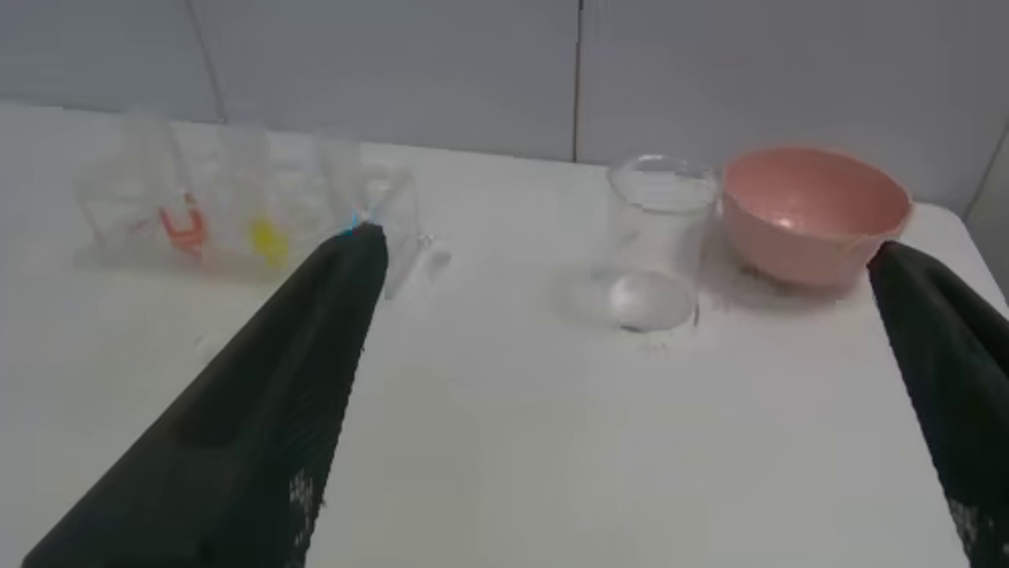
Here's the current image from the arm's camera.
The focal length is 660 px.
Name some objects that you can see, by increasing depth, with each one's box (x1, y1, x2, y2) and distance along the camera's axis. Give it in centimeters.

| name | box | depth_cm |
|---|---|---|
| pink bowl | [723, 147, 912, 286] | 56.9 |
| clear glass beaker | [606, 155, 719, 332] | 62.4 |

